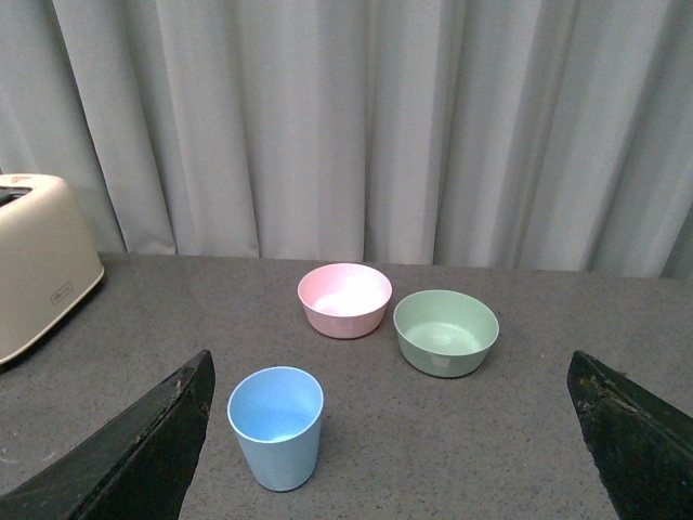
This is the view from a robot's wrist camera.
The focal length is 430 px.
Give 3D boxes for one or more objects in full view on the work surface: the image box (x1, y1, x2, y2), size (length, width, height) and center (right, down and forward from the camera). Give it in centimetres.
blue cup: [227, 366, 324, 492]; [7.6, 7.5, 8.1]; [-5.8, 15.0, 36.7] cm

